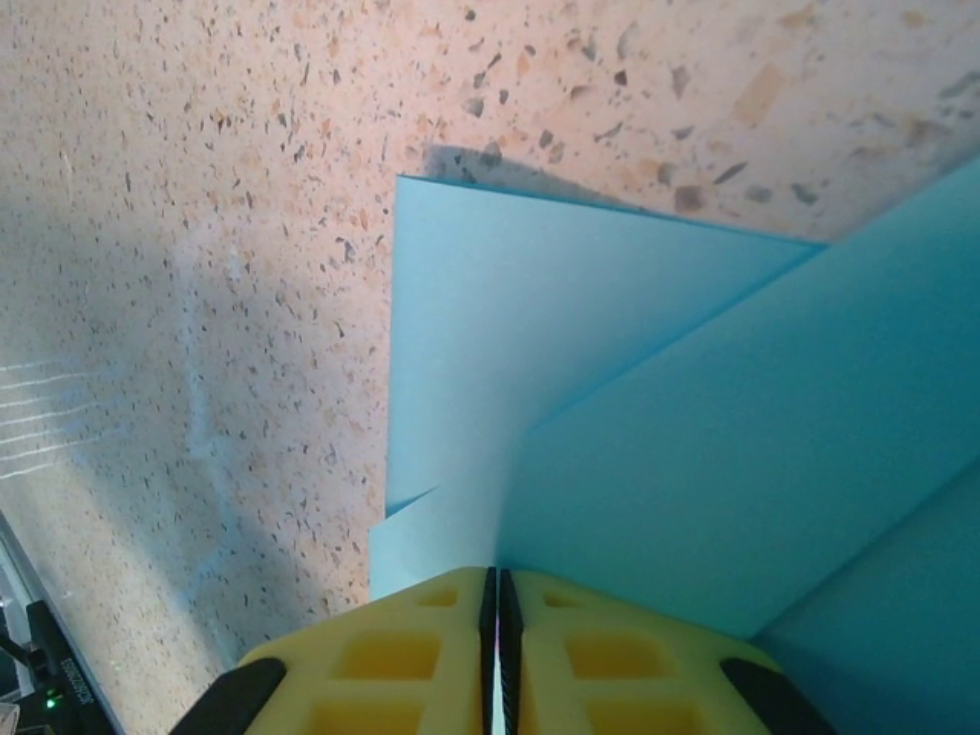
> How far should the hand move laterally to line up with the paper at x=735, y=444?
About 26 millimetres to the right, I think.
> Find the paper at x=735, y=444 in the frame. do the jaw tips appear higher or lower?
The jaw tips are lower in the frame.
